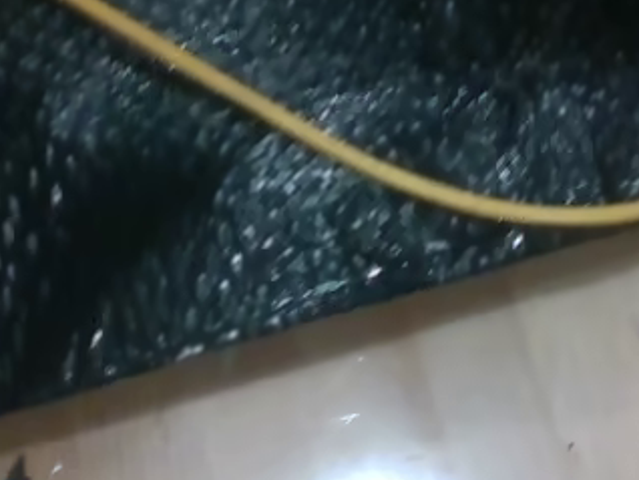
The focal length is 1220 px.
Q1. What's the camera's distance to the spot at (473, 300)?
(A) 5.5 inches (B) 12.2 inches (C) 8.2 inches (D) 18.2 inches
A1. (D)

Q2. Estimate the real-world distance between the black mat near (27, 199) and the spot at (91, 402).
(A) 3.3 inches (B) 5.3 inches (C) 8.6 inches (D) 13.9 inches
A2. (A)

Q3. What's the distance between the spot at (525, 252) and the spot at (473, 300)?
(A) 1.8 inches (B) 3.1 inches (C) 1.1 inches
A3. (A)

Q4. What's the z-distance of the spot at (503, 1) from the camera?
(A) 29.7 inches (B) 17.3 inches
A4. (B)

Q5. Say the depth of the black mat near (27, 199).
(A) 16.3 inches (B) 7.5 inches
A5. (A)

